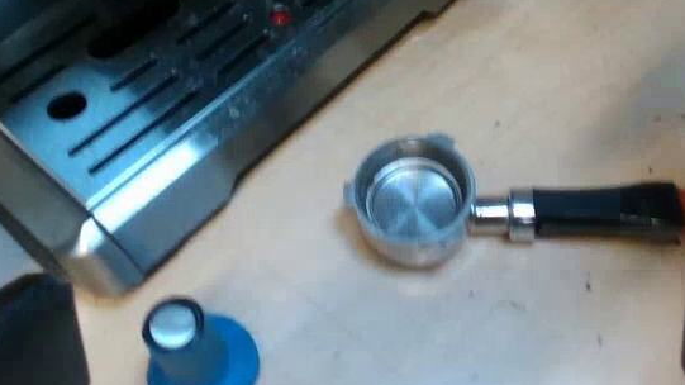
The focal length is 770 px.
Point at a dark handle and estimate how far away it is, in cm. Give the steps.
Pixel: (645, 210)
Edges: (534, 211), (683, 211)
Apparent span = 683 - 534 = 149 px
Real span ≈ 7.0 cm
Distance from the camera = focal length × real span / apparent span = 770 × 7.0 / 149 = 36.2 cm
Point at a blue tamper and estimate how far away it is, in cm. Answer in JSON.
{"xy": [203, 365], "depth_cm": 32.3}
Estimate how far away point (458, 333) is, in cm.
37.4
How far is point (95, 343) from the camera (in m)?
0.373
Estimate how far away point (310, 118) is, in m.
0.442
